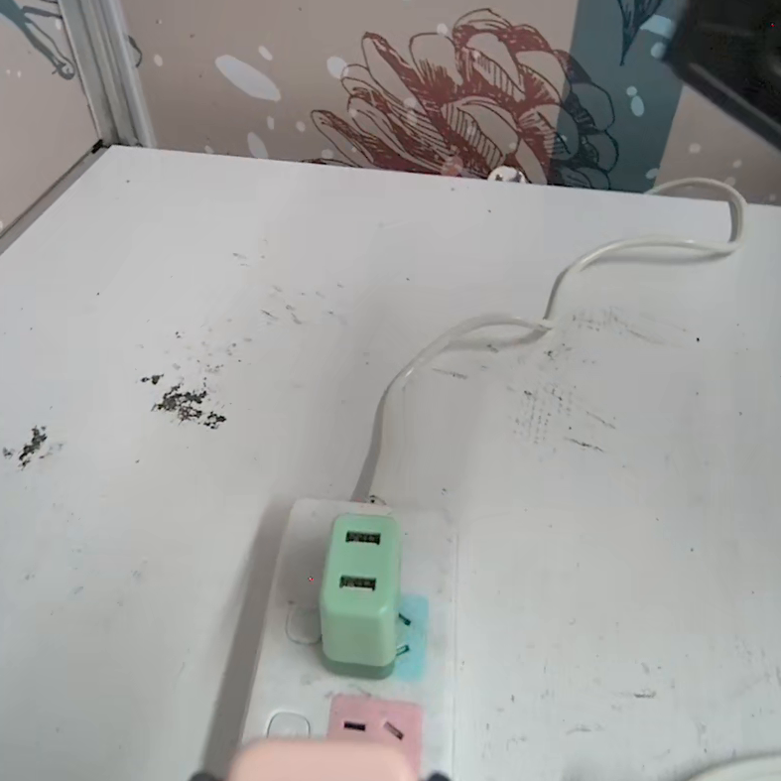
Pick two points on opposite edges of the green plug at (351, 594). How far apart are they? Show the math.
Physical span ≈ 2.6 cm
Edges: (321, 594), (398, 596)
Apparent span = √((398 − 321)² + (596 − 594)²) = 77 px
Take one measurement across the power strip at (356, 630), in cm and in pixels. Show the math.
Physical span ≈ 7.8 cm
Edges: (265, 613), (456, 649)
Apparent span = √((456 − 265)² + (649 − 613)²) = 194 px
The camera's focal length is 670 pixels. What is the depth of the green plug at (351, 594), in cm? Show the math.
Distance = focal length × physical span / apparent span = 670 × 2.6 / 77 = 22.6 cm
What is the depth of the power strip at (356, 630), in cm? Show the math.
Distance = focal length × physical span / apparent span = 670 × 7.8 / 194 = 26.9 cm
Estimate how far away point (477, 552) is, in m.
0.325
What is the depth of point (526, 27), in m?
0.512
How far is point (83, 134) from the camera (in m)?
0.660
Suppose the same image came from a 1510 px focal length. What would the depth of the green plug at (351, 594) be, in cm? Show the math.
Distance = focal length × physical span / apparent span = 1510 × 2.6 / 77 = 51.0 cm
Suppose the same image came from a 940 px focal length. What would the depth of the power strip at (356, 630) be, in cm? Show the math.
Distance = focal length × physical span / apparent span = 940 × 7.8 / 194 = 37.8 cm
